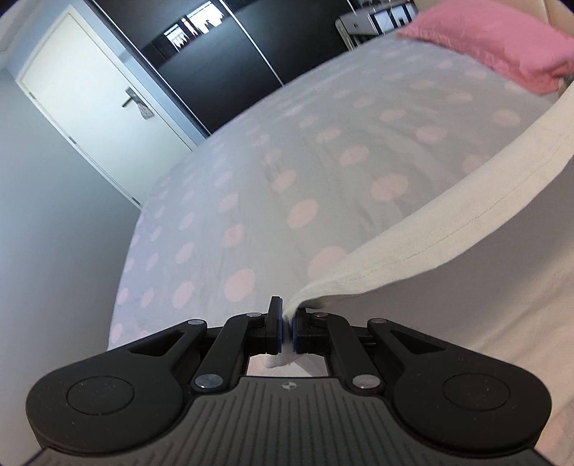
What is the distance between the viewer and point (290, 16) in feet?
5.378

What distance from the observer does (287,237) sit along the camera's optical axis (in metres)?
0.525

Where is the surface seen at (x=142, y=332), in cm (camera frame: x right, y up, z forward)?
(-38.4, -24.5, 59.9)

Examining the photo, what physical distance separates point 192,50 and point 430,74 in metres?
1.913

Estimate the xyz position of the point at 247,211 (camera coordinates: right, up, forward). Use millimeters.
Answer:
(-102, 70, 660)

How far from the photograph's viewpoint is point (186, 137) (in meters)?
2.116

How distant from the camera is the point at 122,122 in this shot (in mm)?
1842

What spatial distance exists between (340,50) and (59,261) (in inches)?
108.03

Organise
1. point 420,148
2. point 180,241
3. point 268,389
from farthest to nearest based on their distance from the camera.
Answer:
point 180,241 → point 420,148 → point 268,389

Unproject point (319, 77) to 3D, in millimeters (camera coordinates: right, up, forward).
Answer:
(143, 745, 1062)

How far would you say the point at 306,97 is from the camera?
3.164ft

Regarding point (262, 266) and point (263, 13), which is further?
point (263, 13)

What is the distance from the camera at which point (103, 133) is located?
6.023ft

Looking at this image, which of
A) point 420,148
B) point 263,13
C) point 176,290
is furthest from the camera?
point 263,13

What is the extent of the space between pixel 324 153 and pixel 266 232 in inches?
9.95

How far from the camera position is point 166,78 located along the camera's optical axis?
1.784 meters

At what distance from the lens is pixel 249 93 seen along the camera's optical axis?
6.712 ft

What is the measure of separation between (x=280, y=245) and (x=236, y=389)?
46.5 cm

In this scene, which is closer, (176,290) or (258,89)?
(176,290)

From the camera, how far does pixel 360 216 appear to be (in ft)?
1.509

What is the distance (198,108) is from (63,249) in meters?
1.583

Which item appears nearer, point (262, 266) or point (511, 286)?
point (511, 286)

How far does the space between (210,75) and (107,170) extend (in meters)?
1.301
